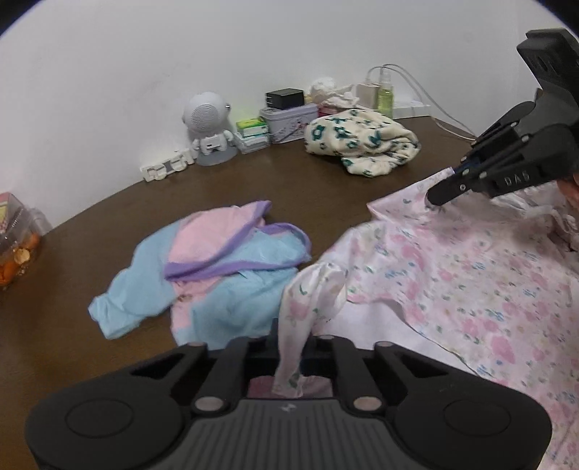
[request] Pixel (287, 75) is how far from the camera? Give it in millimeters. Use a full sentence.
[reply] In this image, the depth of pixel (287, 75) is roughly 461 millimeters.
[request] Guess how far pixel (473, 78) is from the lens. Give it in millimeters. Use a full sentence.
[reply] The estimated depth of pixel (473, 78) from the camera is 597 millimeters.
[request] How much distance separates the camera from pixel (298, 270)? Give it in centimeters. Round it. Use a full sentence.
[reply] Measured from the camera, pixel (298, 270) is 26 centimeters away.
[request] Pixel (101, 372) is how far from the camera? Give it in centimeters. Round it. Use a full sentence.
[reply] The camera is separated from pixel (101, 372) by 20 centimeters.
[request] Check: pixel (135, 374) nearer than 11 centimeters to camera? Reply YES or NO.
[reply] YES
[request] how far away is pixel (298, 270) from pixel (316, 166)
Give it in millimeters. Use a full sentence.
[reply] The actual distance between pixel (316, 166) and pixel (298, 270) is close to 218 millimeters.
